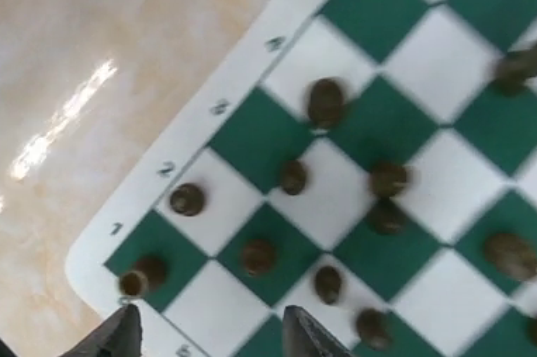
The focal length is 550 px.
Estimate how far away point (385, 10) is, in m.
0.235
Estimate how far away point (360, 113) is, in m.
0.241
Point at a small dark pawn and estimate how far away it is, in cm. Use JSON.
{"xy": [187, 200], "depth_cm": 23.9}
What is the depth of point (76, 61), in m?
0.257
